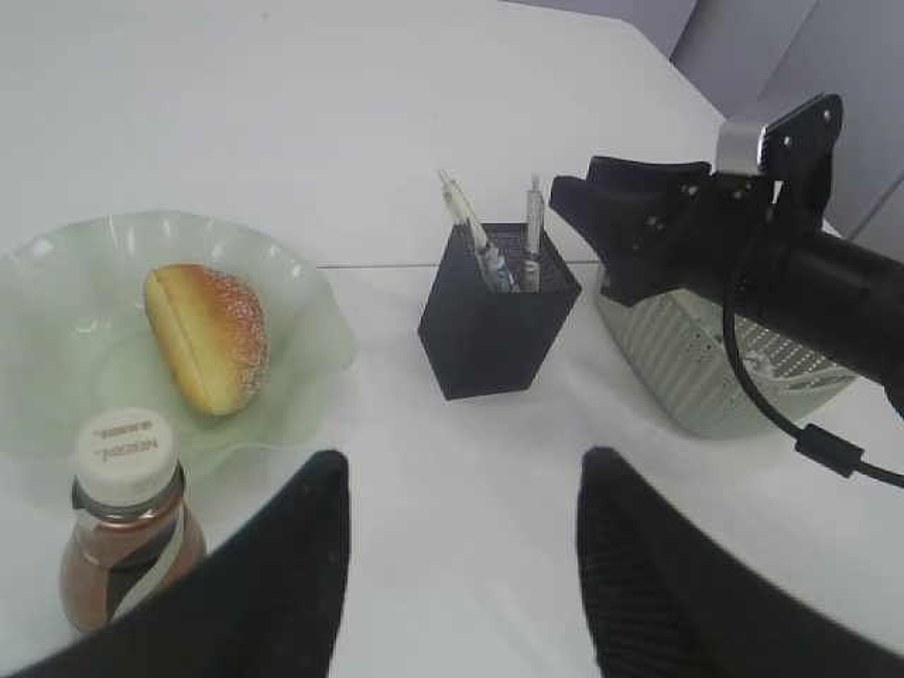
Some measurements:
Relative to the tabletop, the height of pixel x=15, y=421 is 3 cm.
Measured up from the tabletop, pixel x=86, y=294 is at 2 cm.
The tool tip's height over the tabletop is 28 cm.
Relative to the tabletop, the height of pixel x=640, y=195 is 20 cm.
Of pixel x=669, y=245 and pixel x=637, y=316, pixel x=637, y=316 is lower.
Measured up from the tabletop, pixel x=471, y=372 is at 3 cm.
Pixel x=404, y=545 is 0 cm above the tabletop.
